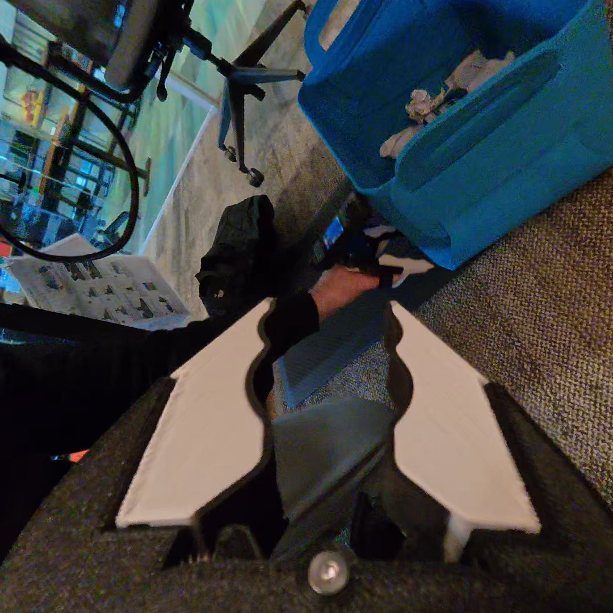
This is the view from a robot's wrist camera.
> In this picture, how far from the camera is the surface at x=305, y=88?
0.740 m or so.
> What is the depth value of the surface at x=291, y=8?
Looks like 1.479 m.
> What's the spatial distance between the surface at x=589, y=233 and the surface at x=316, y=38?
They're about 0.573 m apart.
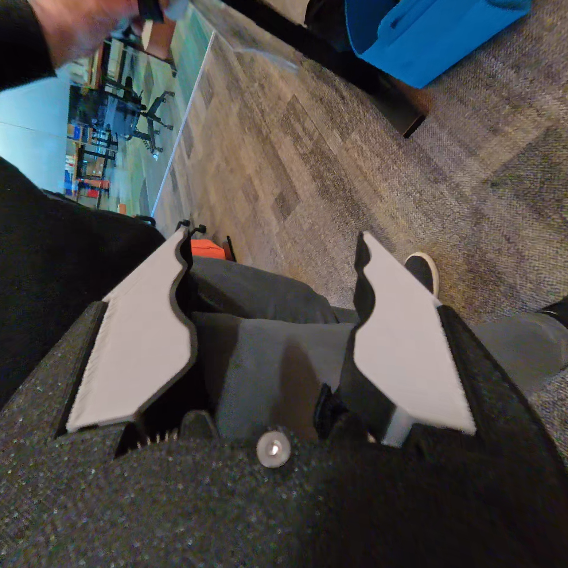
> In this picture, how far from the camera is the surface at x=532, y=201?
0.694 m or so.
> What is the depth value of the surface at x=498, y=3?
Looks like 0.637 m.
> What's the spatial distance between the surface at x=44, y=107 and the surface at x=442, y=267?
They're about 3.167 m apart.
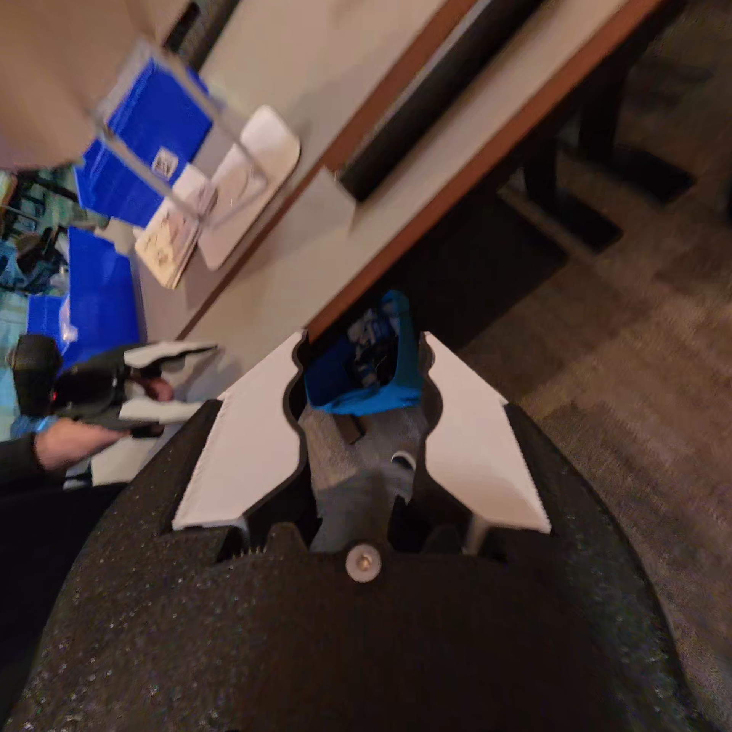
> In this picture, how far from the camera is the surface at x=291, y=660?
0.041 m or so.
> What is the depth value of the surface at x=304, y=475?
Looks like 0.073 m.
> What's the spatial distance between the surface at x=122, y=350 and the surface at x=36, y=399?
They're about 0.094 m apart.
